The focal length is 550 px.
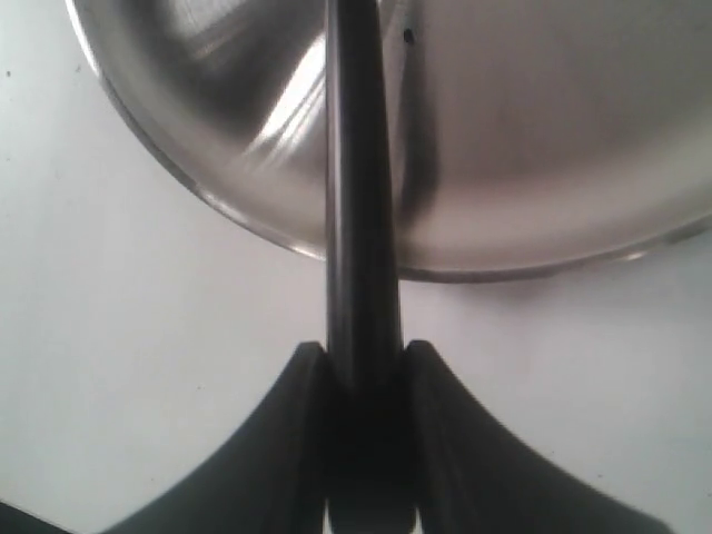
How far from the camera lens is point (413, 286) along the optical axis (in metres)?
0.165

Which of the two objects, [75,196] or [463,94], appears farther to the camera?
[75,196]

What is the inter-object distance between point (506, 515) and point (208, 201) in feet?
0.452

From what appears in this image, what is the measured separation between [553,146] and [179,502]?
127mm

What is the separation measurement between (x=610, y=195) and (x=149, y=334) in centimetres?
15.2

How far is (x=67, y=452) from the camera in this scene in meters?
0.199

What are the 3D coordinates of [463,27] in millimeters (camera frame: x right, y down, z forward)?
(30, -61, 156)

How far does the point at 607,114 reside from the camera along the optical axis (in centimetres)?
14.8

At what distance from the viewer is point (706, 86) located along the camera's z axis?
0.141 meters

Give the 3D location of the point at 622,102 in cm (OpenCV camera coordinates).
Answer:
(7.1, -3.8, 14.7)

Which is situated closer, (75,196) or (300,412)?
(300,412)

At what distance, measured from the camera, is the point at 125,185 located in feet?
0.640

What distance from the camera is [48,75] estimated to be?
20.5 centimetres

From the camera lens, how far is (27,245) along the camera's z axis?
0.675 feet

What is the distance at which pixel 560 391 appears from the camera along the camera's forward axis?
15.5 centimetres

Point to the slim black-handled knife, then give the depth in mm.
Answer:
(362, 223), 111 mm

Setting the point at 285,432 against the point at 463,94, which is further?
the point at 463,94

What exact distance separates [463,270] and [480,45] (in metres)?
0.064
